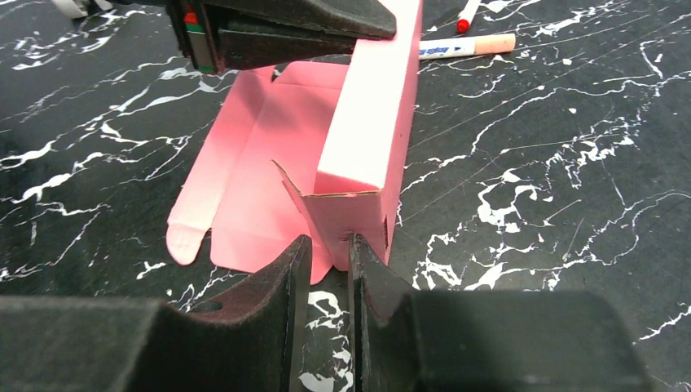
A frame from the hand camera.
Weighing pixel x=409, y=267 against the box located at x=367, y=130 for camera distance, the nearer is the box located at x=367, y=130.
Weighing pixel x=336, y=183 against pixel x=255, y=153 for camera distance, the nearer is pixel x=336, y=183.
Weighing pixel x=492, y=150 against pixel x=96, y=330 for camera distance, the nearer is pixel x=96, y=330.
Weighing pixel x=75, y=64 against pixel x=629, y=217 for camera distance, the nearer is pixel x=629, y=217.
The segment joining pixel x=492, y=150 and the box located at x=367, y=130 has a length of 12.3 cm.
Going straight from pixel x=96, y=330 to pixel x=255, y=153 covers 20.3 cm.
